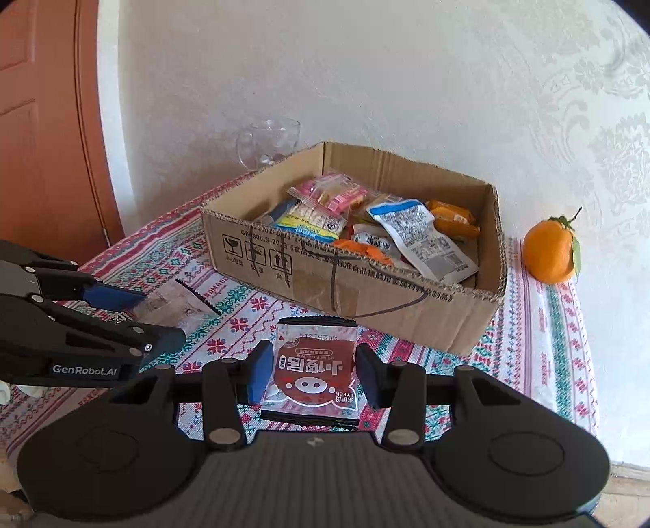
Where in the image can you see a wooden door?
[45,134]

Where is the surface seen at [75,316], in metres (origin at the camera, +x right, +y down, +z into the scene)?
(-0.116, 0.018, 0.112)

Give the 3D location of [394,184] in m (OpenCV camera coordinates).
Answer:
(0.110, -0.132, 0.403)

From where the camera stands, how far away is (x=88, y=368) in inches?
3.78

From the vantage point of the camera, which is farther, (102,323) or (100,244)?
(100,244)

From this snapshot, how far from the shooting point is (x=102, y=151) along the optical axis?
26.30 inches

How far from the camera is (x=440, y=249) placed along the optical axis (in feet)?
0.937

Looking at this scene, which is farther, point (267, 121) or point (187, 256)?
point (267, 121)

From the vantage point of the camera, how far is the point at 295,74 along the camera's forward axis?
41.8 centimetres

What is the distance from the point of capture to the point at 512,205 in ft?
1.209

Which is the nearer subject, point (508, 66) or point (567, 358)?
point (567, 358)

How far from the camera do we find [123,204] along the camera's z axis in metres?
0.825

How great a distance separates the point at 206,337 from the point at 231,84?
1.616ft

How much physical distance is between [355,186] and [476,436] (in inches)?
13.06

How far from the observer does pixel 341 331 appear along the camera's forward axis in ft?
0.496

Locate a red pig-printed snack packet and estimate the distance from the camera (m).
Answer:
[313,372], 0.138 m

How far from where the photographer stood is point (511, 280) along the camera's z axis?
12.23 inches

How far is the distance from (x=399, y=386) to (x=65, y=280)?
20.4 cm

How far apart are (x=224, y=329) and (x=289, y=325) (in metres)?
0.104
